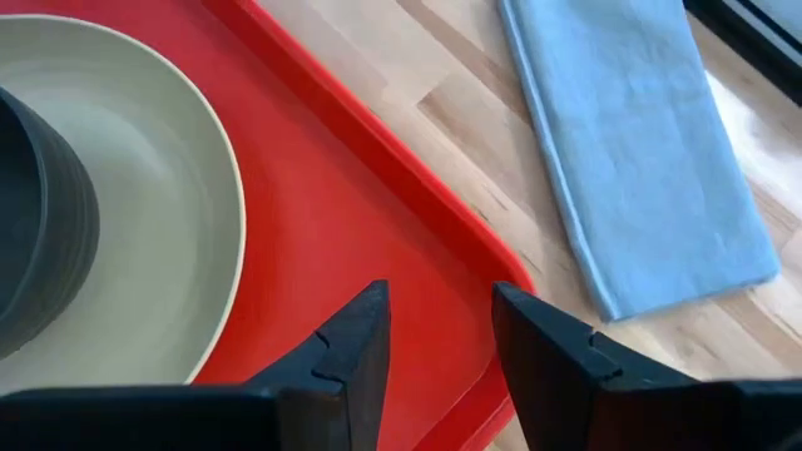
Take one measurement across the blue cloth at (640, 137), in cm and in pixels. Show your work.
Real span ≈ 11.7 cm
Edges: (548, 168), (718, 112)
Span in pixels = √((718 − 548)² + (168 − 112)²) = 179 px
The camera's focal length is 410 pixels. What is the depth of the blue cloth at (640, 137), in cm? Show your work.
Depth = focal length × real span / span in pixels = 410 × 11.7 / 179 = 26.8 cm
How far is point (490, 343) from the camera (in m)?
0.240
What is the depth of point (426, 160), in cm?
25.7
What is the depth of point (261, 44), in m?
0.255
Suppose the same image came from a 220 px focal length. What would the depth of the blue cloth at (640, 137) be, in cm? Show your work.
Depth = focal length × real span / span in pixels = 220 × 11.7 / 179 = 14.4 cm
